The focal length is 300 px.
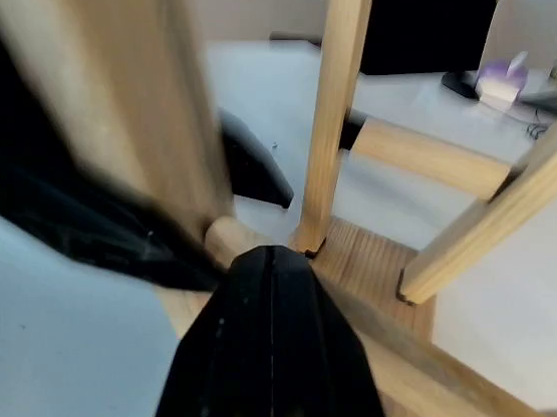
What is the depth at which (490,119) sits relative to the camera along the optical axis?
65.8cm

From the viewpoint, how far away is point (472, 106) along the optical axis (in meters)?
0.700

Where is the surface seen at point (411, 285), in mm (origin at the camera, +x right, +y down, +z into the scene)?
(106, 61, 237)

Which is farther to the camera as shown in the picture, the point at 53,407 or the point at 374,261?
the point at 374,261

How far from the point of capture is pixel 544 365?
0.240 metres

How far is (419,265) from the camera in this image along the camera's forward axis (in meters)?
0.235

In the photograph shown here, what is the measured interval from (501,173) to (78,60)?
19.4 cm

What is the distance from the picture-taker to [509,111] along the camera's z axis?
2.327 ft

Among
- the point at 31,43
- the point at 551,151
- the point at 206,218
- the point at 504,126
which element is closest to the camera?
the point at 31,43

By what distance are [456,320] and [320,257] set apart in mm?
130

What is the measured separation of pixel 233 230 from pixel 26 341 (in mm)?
187

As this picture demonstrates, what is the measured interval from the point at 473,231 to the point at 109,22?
20.1 cm

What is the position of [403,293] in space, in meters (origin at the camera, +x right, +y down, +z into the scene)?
(0.105, 0.071, 0.249)

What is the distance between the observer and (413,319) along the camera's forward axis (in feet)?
0.808

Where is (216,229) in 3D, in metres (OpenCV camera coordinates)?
(-0.025, 0.008, 0.123)

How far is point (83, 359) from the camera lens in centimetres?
19.4

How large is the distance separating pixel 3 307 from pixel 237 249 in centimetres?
21.4

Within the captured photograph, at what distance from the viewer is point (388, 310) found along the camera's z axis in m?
0.246

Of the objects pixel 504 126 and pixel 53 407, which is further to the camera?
pixel 504 126

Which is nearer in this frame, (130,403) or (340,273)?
(130,403)

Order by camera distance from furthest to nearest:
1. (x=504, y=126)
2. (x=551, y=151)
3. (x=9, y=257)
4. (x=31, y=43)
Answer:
1. (x=504, y=126)
2. (x=9, y=257)
3. (x=551, y=151)
4. (x=31, y=43)

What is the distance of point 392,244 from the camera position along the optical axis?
0.309m

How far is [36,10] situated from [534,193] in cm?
20.9
